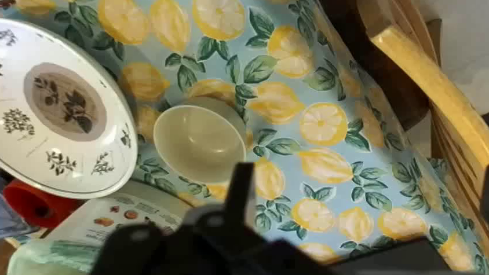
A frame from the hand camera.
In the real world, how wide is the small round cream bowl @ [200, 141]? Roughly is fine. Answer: 0.14 m
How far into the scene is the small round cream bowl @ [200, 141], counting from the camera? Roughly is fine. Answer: 0.71 m
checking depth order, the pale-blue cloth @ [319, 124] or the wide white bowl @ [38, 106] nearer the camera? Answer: The pale-blue cloth
